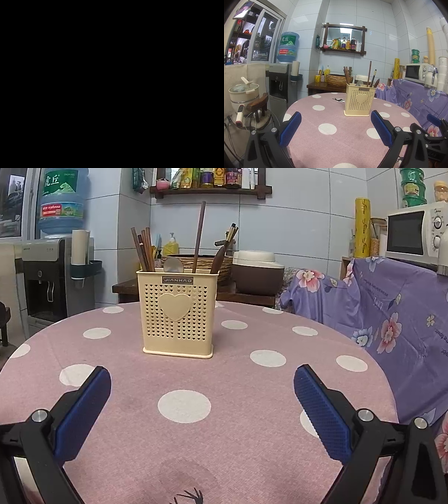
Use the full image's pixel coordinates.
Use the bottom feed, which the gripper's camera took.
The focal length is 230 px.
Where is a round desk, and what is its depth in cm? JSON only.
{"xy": [127, 434], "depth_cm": 21.9}
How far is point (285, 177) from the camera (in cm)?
123.2
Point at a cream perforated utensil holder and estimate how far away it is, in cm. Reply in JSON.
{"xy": [179, 315], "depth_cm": 39.8}
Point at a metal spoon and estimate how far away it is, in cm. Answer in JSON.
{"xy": [172, 265], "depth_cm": 40.6}
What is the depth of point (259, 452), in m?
0.201
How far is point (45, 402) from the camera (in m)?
0.242
